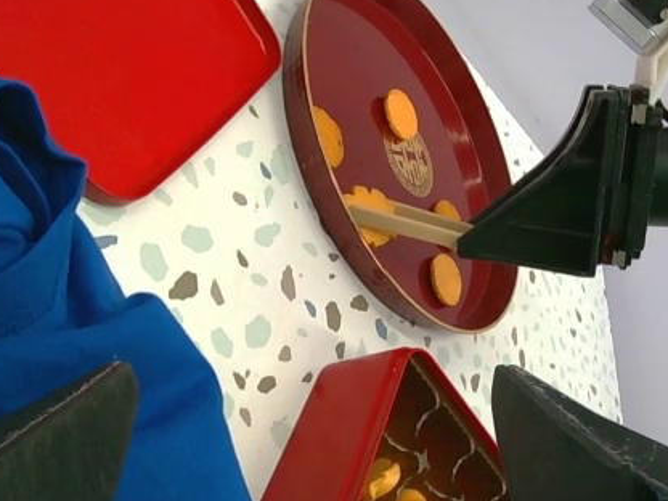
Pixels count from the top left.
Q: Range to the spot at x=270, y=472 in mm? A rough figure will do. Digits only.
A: 310
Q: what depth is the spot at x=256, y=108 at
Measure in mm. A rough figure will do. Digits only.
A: 382
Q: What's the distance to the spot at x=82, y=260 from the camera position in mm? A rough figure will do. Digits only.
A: 227
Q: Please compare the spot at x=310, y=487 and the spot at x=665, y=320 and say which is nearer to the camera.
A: spot at x=310, y=487
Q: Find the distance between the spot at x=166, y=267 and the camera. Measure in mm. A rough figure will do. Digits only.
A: 297
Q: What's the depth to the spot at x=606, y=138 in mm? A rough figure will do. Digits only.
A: 322
